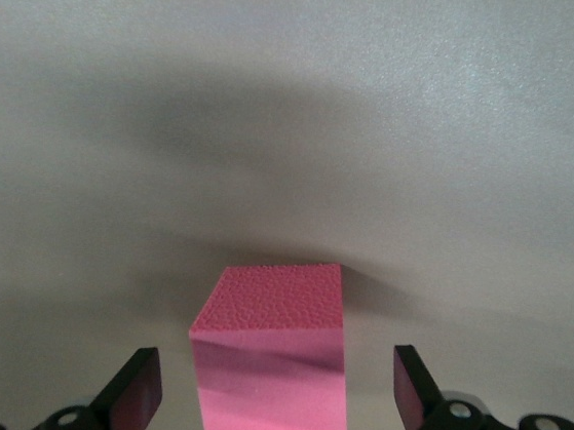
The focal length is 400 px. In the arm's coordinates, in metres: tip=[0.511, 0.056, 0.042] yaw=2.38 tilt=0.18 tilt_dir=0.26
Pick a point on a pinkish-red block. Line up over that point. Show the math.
Pinkish-red block: at (266, 334)
Going straight down, the gripper lands at: (278, 351)
Error right in the image ≈ -0.002 m
Error up in the image ≈ 0.016 m
Image right, in the arm's axes = (cos(yaw), sin(yaw)) = (cos(2.38), sin(2.38)) = (-0.724, 0.690)
Image up, in the arm's axes = (-sin(yaw), cos(yaw)) = (-0.690, -0.724)
Move = error right × image right + error up × image up = -0.002 × (-0.724, 0.690) + 0.016 × (-0.690, -0.724) = (-0.010, -0.013) m
Target = tip + move = (0.511, 0.056) + (-0.010, -0.013) = (0.501, 0.043) m
Length of the move = √((-0.010)² + (-0.013)²) = 0.016 m
Lined up already (within 0.02 m)? 0.016 < 0.02, so yes
